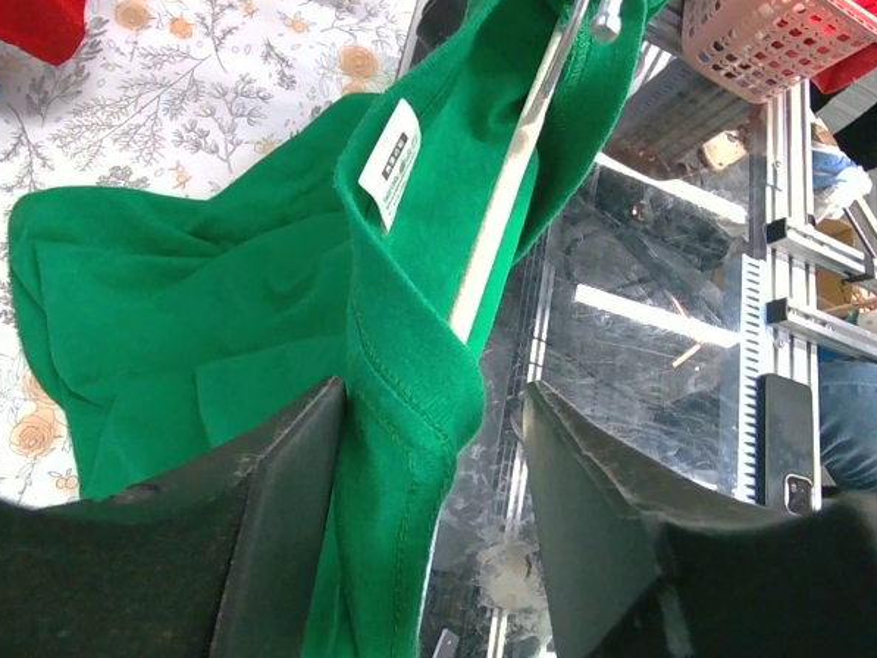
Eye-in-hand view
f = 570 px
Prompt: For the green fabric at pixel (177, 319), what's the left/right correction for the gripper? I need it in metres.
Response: 0.200 m to the left

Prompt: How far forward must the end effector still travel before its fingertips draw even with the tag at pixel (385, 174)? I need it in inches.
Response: 2.3 in

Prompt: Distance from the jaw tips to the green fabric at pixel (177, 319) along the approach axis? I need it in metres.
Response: 0.199 m

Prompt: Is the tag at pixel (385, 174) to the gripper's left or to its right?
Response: left

